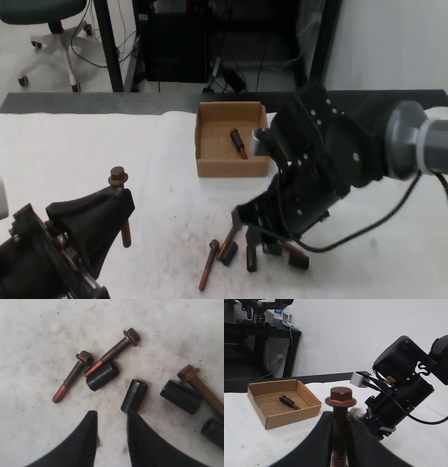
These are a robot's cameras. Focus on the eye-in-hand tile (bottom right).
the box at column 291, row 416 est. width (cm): 16.5
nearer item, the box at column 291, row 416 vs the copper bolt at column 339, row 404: copper bolt
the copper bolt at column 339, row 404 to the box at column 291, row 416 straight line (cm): 36.9
